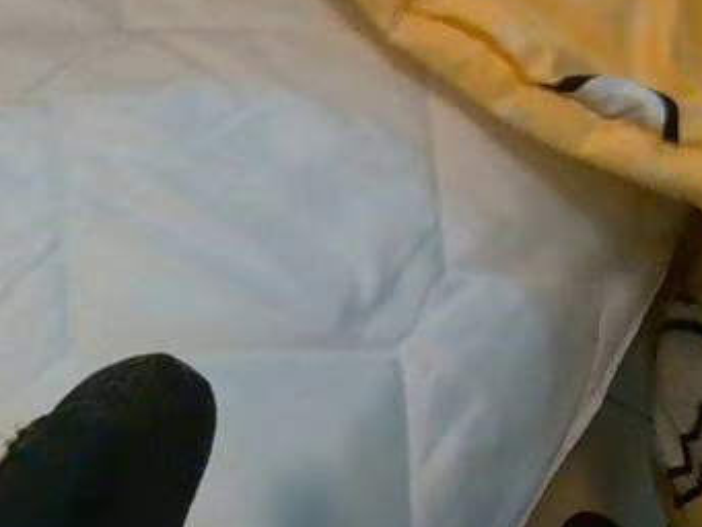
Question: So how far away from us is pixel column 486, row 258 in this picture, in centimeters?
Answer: 26.4

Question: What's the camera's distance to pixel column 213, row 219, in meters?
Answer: 0.242

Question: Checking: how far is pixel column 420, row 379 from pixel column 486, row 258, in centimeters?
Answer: 4.6

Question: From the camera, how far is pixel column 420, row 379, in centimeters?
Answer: 24.5

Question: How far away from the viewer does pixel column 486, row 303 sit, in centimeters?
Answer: 26.1

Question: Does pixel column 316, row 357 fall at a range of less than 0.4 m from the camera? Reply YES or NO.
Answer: YES.

